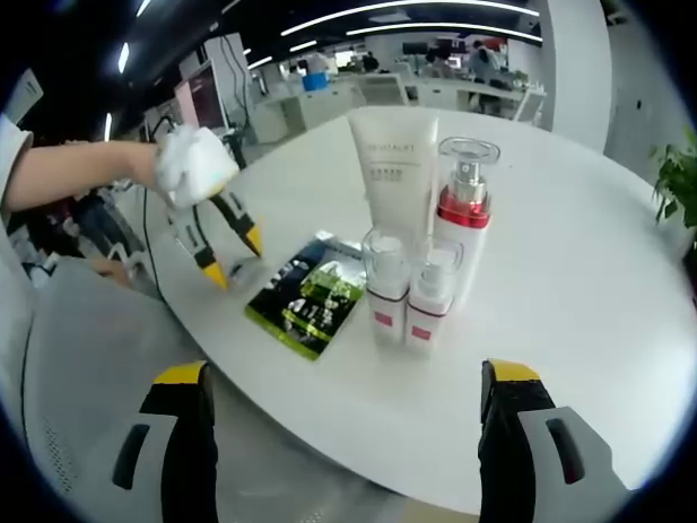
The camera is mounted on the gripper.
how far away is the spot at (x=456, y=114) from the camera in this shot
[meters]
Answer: Estimated at 0.799 meters.
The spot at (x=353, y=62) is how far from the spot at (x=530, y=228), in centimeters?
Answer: Just about 464.7 centimeters.
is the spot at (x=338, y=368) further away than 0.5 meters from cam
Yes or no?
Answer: No.
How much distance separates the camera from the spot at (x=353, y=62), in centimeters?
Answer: The spot at (x=353, y=62) sits about 325.1 centimeters away.
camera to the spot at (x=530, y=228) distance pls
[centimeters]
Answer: Its depth is about 28.6 centimeters.
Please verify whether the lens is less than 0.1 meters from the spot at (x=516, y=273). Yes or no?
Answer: No.
